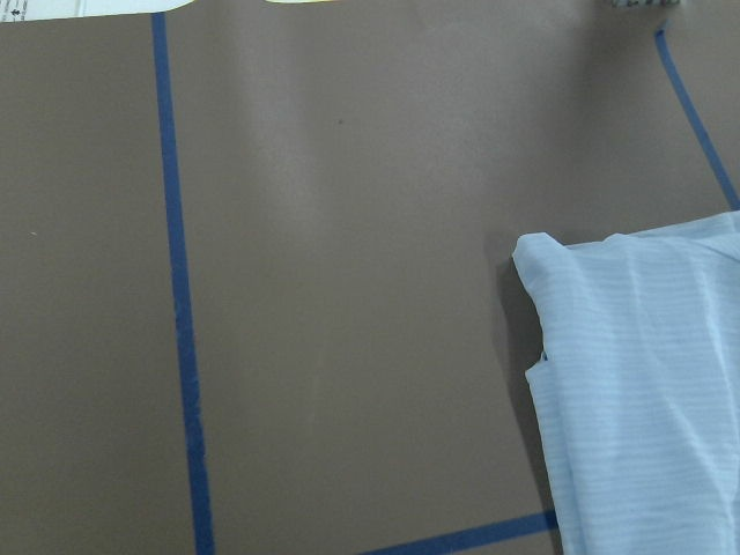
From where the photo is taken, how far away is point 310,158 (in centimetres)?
37.6

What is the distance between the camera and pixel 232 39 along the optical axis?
0.41m

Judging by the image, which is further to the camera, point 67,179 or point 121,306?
point 67,179

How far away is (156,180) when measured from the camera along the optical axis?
1.177 feet

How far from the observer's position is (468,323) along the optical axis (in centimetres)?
34.4

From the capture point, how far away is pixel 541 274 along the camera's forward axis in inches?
13.31

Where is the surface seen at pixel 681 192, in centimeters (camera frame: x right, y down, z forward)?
(23.0, -6.5, 39.7)

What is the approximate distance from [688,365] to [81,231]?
1.297 ft

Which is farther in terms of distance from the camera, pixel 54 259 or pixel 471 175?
pixel 471 175

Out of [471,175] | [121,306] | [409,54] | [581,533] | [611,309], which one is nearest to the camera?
[581,533]

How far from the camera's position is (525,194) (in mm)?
382

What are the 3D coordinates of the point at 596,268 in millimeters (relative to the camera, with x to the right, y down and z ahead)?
(153, -8, 365)

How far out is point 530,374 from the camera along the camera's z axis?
32.2cm

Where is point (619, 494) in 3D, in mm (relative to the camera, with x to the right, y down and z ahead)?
(142, 123, 308)

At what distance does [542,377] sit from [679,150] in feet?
0.74

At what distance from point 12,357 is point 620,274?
38.4 cm

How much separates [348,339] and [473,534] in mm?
132

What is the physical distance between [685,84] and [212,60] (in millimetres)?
374

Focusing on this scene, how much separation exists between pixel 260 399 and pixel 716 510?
10.76 inches

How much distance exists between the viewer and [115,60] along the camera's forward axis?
1.276 ft

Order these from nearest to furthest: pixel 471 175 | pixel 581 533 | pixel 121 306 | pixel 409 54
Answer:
pixel 581 533
pixel 121 306
pixel 471 175
pixel 409 54

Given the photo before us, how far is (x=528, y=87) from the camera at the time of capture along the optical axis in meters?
0.42

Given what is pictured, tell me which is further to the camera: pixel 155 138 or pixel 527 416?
pixel 155 138
